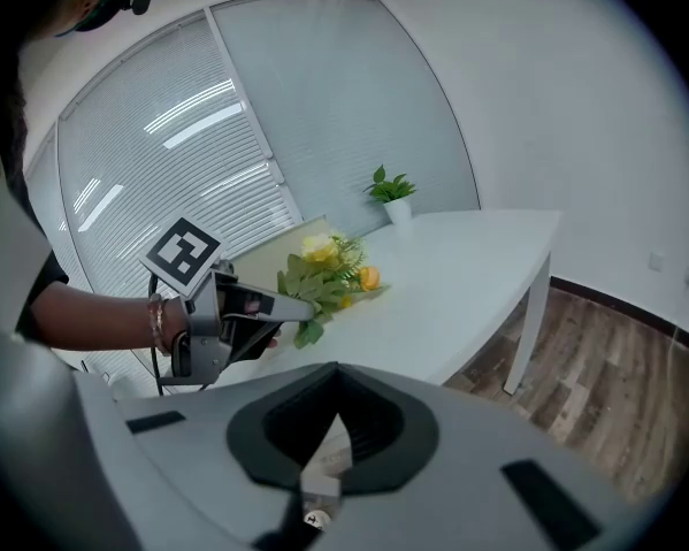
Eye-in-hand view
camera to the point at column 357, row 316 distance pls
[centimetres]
It's about 23.2 cm away.
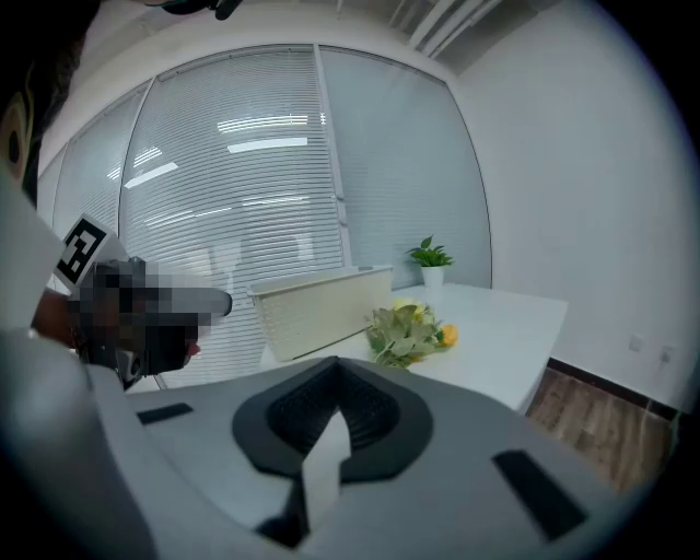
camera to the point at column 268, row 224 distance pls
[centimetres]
It's about 59.2 cm away.
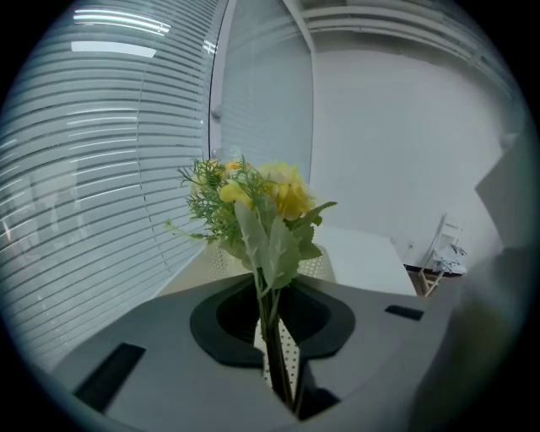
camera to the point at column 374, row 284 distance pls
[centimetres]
It's about 28.1 cm away.
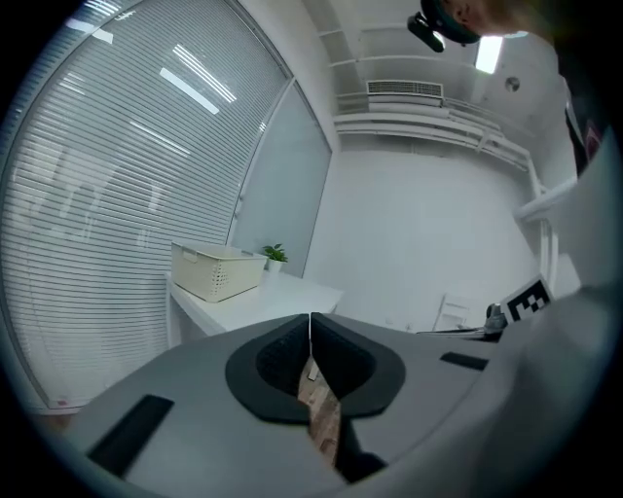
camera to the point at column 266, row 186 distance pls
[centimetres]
It's about 95.1 cm away.
